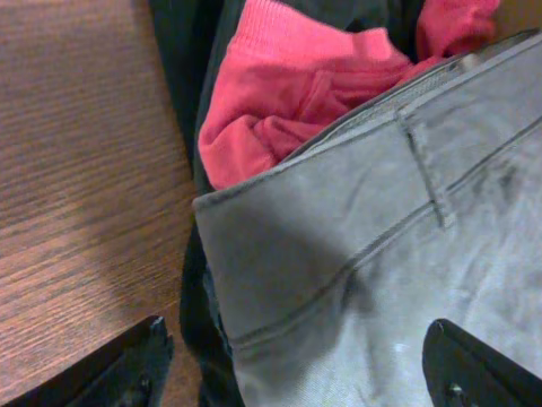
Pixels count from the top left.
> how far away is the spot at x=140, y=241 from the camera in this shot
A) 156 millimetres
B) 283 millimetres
A) 156 millimetres
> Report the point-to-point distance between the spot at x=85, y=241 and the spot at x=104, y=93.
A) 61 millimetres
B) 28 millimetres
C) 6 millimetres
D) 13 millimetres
A) 61 millimetres
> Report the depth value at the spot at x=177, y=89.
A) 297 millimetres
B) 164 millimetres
B) 164 millimetres
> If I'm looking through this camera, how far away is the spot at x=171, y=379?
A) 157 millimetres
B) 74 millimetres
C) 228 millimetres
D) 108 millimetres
A) 157 millimetres
